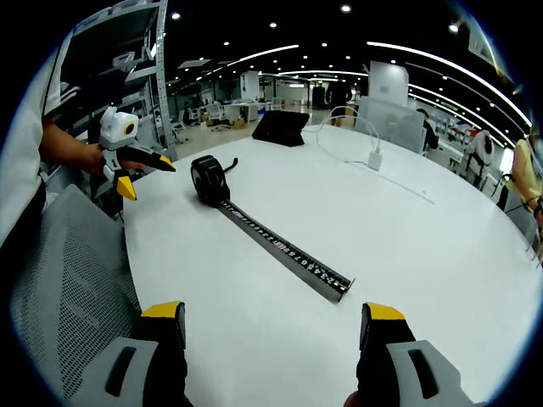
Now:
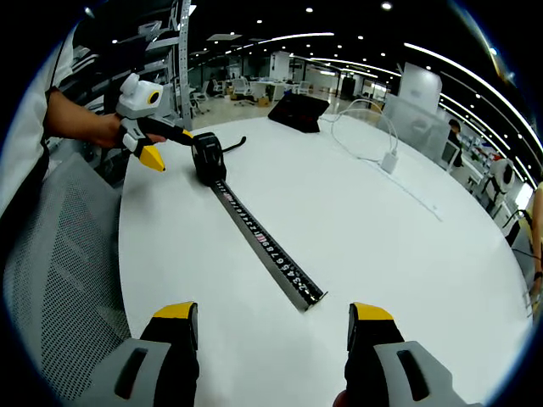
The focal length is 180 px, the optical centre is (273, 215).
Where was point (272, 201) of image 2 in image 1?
[279, 212]
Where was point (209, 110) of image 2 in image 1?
[187, 139]
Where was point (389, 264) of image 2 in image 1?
[398, 248]
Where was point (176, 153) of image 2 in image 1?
[172, 180]
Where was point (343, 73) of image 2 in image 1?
[311, 83]
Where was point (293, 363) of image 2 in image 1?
[340, 352]
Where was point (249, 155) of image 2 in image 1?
[244, 174]
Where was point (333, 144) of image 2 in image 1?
[319, 153]
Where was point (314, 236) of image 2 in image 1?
[326, 236]
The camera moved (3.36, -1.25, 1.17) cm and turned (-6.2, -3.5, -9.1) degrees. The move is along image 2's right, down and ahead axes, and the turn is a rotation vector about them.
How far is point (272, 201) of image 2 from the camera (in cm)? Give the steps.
Match in image 1: (279, 212)
Lens distortion: small
Without the rotation = (279, 212) rotated by (6.2, 3.5, 9.1) degrees = (292, 194)
Parallax in x = 292 - 272 = 20 px
Pixels from centre = 292 - 273 = 19 px
Depth = (focal length * move right - pixels from centre * move ahead) / parallax = (180 * 3.36 - 19 * 1.17) / 20 = (604.8 - 22.23) / 20 = 582.57 / 20 = 29.1 cm
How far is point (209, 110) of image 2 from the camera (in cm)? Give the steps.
Match in image 1: (187, 139)
Lens distortion: too large to triangulate
Depth: about 328.7 cm
